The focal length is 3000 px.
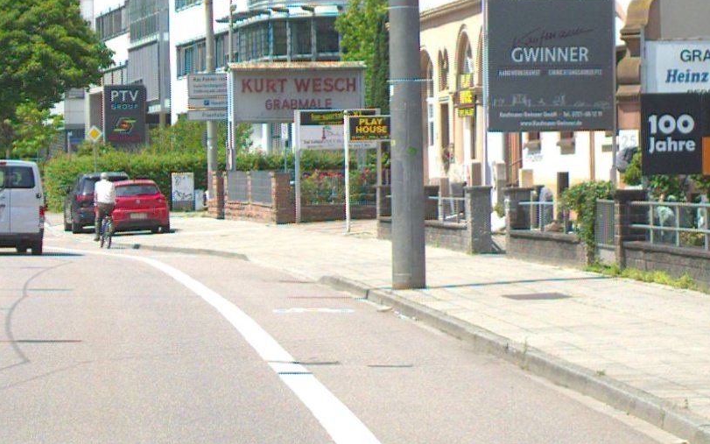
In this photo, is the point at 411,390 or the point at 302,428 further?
the point at 411,390

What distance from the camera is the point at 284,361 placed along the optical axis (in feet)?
77.6

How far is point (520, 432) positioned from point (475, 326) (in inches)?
441

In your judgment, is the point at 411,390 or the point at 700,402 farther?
the point at 411,390

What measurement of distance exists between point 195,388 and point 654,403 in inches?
130

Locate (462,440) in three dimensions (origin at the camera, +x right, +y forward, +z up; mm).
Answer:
(597, 16683, -1201)

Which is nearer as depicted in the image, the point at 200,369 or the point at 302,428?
the point at 302,428

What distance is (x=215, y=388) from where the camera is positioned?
67.3ft

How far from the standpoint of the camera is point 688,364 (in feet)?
69.4

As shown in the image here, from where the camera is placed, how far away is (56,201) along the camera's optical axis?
56833 mm

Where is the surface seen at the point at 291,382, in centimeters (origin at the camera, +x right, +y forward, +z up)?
(-44, 2105, -112)

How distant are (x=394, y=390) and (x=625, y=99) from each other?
97.8ft

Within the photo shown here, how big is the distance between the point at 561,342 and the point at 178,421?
6.86 meters

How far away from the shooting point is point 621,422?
58.4 feet

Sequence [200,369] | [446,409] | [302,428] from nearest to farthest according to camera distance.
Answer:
1. [302,428]
2. [446,409]
3. [200,369]

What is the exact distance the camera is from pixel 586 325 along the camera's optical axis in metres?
26.2

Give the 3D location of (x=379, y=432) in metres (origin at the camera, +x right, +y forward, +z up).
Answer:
(0.14, 17.21, -1.19)

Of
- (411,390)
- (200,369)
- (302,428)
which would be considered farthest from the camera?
(200,369)

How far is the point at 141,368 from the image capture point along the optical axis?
22415 mm

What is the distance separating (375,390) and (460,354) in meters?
4.02

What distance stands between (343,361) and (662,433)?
257 inches

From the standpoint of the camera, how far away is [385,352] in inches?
978

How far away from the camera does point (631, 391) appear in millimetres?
19944
